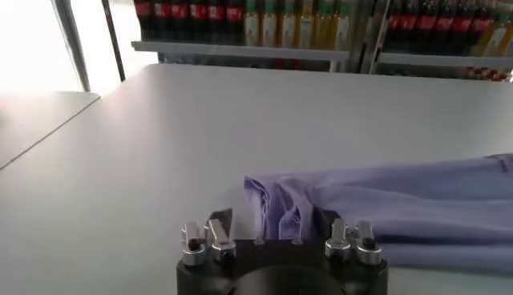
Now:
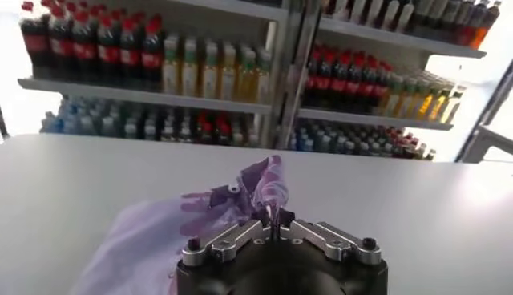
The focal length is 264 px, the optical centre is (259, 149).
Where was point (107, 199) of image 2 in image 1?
[225, 100]
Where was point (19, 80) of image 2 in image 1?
[132, 42]
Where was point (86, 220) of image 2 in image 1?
[213, 111]
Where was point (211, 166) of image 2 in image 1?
[304, 84]
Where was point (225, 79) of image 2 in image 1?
[303, 27]
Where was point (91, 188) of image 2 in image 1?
[211, 95]
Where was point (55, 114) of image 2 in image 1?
hidden
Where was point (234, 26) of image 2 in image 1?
out of view
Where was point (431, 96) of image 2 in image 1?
out of view
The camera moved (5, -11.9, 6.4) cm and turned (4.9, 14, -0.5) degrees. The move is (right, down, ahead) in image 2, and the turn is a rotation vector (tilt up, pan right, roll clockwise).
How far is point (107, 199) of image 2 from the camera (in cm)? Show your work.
Same point in image 1: (225, 100)
Lens distortion: small
Without the rotation = (225, 100) rotated by (-4.9, -14, 0.5) degrees = (157, 120)
Shift in y = 120 - 199 = -79 px
Pixels from centre = 120 - 149 = -29 px
Depth = (focal length * move down - pixels from centre * move ahead) / shift = (264 * (-11.9) - (-29) * 6.4) / (-79) = (-3141.6 - (-185.6)) / (-79) = -2956 / (-79) = 37.4 cm
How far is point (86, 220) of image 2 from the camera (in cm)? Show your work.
Same point in image 1: (213, 111)
Lens distortion: small
Without the rotation = (213, 111) rotated by (-4.9, -14, 0.5) degrees = (143, 131)
Shift in y = 131 - 220 = -89 px
Pixels from centre = 131 - 149 = -18 px
Depth = (focal length * move down - pixels from centre * move ahead) / shift = (264 * (-11.9) - (-18) * 6.4) / (-89) = (-3141.6 - (-115.2)) / (-89) = -3026.4 / (-89) = 34.0 cm
